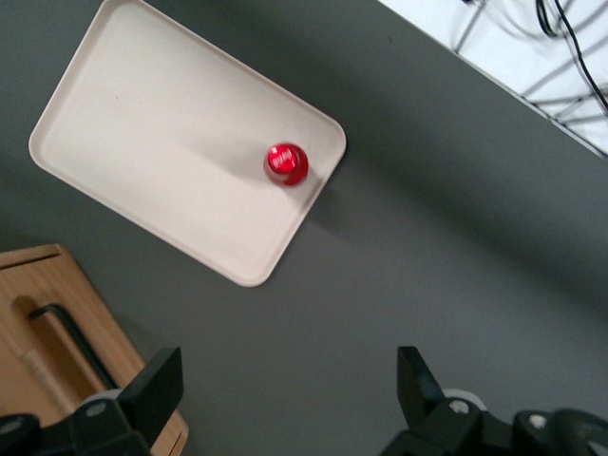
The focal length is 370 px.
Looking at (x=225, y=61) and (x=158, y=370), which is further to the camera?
(x=225, y=61)

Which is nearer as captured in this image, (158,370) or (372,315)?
(158,370)

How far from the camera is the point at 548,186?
53.6 centimetres

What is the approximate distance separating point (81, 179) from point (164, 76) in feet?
0.61

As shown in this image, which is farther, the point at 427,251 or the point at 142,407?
the point at 427,251

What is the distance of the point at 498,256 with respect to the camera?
0.54 meters

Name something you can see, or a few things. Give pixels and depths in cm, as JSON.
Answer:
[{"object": "tray", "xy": [162, 124], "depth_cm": 50.6}, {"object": "bottle", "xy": [286, 164], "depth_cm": 37.7}]

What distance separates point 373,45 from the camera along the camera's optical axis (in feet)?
1.66

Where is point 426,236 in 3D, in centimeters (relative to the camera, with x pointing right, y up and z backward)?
(17.2, -1.1, -53.6)

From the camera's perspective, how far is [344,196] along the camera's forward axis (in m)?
0.53

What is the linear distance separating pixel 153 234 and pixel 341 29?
0.39 meters

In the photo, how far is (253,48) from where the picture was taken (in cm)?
50.1

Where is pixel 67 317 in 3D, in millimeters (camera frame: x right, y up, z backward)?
(-277, -103, -418)

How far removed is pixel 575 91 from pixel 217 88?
1.685ft

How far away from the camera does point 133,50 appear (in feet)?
1.62

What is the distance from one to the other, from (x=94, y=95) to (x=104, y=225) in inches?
7.09

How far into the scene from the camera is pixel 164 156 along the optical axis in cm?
51.0

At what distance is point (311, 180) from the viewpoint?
521mm
